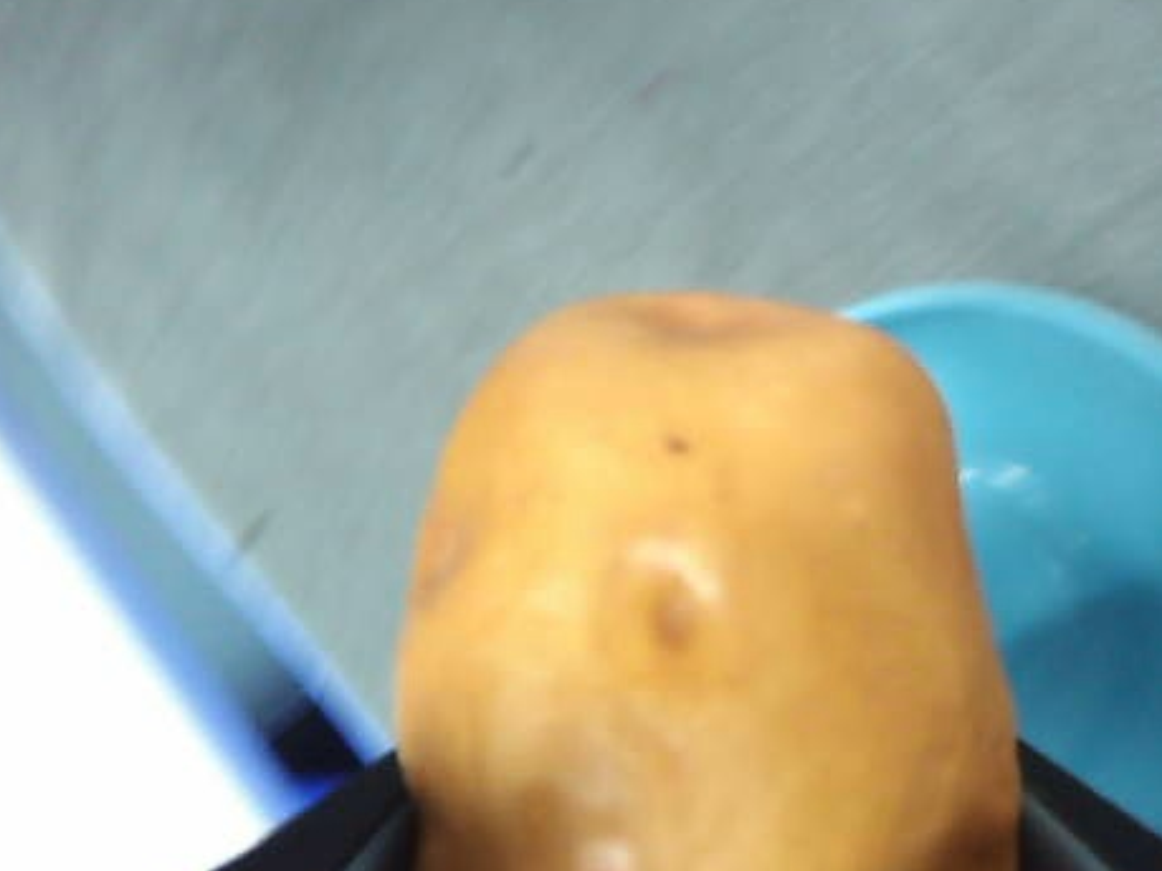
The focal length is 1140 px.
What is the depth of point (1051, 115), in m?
0.27
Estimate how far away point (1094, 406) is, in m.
0.23
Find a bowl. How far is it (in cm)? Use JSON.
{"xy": [1153, 583], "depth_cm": 23.9}
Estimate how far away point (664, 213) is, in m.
0.27
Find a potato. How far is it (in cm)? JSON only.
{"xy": [702, 720], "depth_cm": 8.6}
